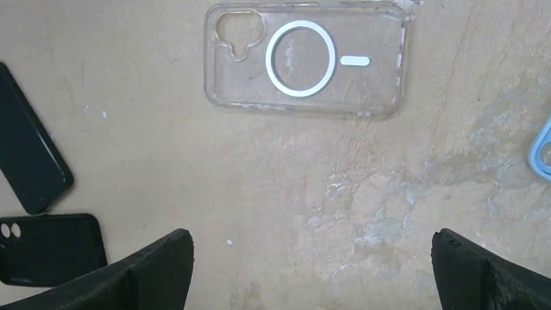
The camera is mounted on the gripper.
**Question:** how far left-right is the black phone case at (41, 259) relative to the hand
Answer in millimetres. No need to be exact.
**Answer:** left 289 millimetres

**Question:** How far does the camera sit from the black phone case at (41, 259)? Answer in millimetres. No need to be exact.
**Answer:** 422 millimetres

